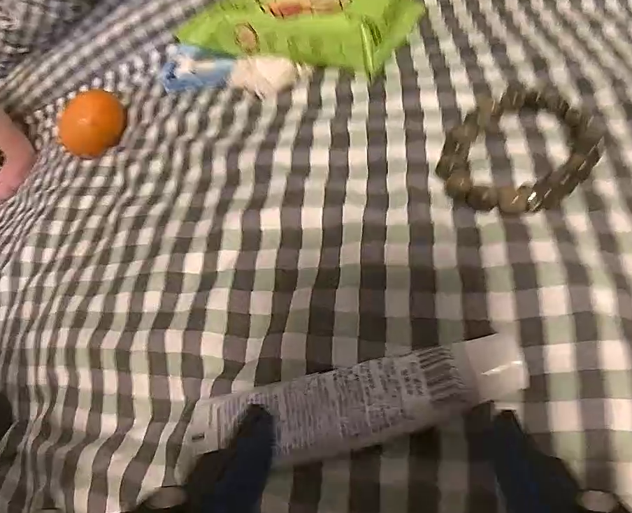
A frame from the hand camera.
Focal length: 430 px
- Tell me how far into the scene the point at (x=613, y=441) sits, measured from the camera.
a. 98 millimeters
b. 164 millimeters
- a. 98 millimeters
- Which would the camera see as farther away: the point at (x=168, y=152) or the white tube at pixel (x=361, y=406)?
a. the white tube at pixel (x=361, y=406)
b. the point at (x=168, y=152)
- b. the point at (x=168, y=152)
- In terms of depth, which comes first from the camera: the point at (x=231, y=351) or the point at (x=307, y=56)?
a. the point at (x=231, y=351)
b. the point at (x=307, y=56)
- a. the point at (x=231, y=351)
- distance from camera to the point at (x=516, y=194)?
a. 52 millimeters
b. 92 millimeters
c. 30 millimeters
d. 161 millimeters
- d. 161 millimeters
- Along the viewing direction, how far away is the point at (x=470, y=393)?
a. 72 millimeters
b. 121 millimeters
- b. 121 millimeters
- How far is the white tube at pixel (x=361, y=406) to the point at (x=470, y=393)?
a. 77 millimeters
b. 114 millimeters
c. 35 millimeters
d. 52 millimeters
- c. 35 millimeters
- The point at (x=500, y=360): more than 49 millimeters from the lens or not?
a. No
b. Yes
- b. Yes
